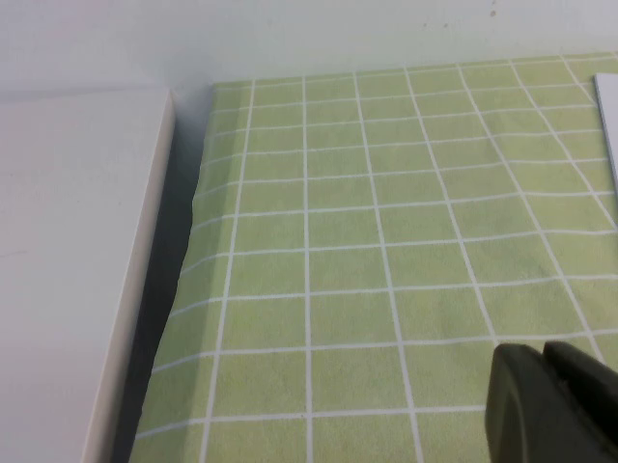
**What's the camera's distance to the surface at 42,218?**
45.8 cm

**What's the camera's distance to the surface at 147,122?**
57.4 cm

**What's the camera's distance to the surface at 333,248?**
40.0 cm

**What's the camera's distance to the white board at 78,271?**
40.6 cm

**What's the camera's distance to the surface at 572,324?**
33.3 cm

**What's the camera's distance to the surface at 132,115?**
58.7 cm

